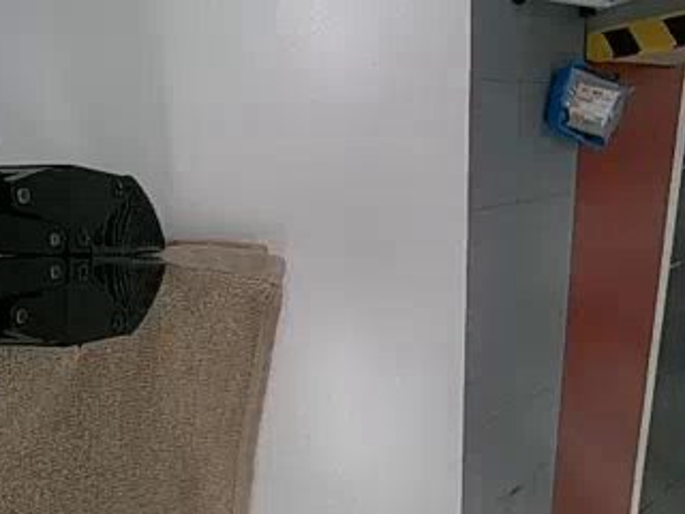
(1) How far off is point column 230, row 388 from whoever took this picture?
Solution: Somewhere near 9.2 in.
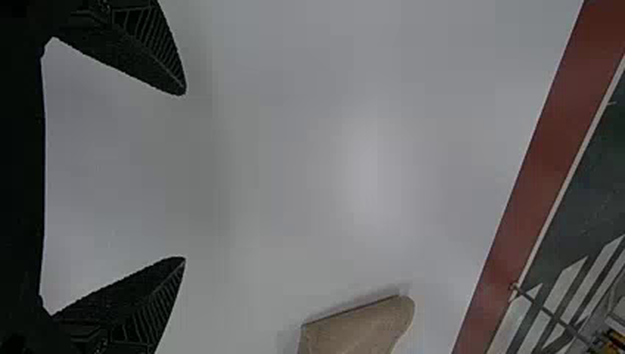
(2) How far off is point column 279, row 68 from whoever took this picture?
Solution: Somewhere near 9.6 in.
